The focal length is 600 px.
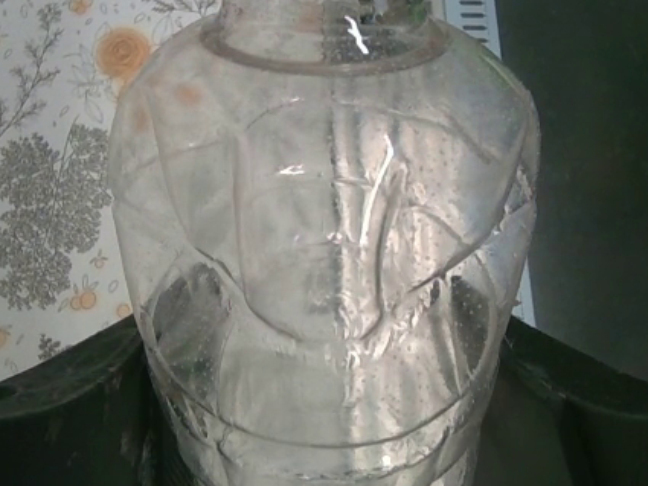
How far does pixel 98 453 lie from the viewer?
75 millimetres

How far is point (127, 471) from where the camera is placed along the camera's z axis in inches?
3.34

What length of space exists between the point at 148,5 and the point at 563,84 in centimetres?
31.7

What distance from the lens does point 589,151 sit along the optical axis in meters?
0.433

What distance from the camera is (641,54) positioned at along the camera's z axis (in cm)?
45.2

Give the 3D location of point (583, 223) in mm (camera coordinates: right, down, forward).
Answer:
(183, -14, 421)

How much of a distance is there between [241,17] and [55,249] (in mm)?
359

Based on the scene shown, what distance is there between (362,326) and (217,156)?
1.10 inches

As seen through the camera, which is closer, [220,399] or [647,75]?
[220,399]

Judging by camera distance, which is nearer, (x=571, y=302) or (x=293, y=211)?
(x=293, y=211)

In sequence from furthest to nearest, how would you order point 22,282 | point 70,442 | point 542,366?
point 22,282
point 542,366
point 70,442

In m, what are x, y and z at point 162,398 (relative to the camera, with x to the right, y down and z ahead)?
(-0.024, 0.023, 0.091)

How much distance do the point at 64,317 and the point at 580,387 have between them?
1.203 feet

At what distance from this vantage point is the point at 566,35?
452mm

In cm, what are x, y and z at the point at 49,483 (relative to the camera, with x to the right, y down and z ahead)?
(-2.9, 2.5, 6.3)

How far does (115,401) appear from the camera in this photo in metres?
0.080

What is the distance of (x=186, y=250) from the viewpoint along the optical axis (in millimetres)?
79

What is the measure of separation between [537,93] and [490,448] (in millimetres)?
392

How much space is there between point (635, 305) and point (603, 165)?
10.2 centimetres

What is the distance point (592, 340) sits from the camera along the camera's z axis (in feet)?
1.326

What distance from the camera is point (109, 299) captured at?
390mm

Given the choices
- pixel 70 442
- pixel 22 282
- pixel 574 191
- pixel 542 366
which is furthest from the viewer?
pixel 574 191

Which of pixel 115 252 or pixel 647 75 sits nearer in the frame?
pixel 115 252
